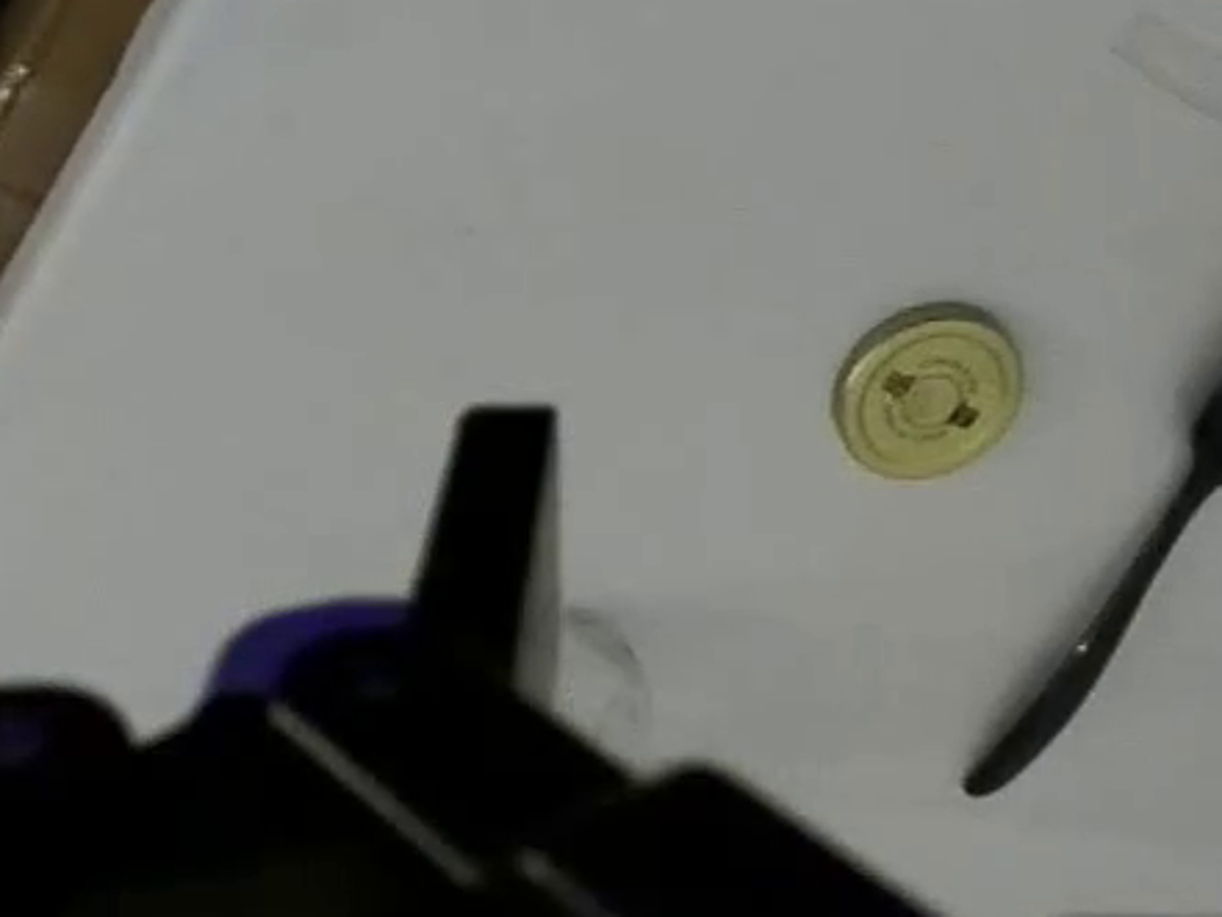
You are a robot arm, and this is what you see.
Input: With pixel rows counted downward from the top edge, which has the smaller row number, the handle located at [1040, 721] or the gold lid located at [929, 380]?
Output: the gold lid
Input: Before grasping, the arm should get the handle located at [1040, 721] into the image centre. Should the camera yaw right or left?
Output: right
